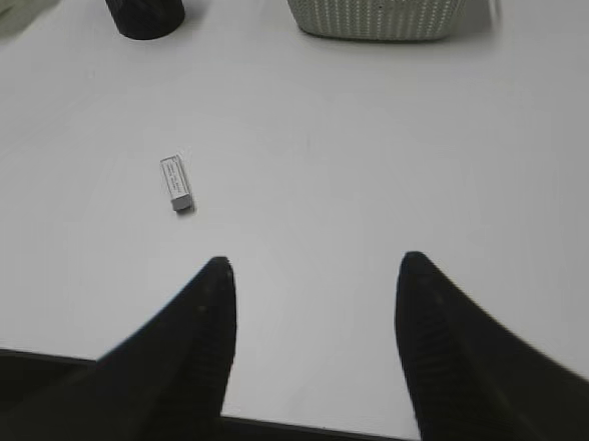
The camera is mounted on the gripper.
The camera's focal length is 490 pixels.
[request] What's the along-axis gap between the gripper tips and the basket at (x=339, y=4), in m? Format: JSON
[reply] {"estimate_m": 0.396}
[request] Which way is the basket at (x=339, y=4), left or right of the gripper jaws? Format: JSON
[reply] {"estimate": "right"}
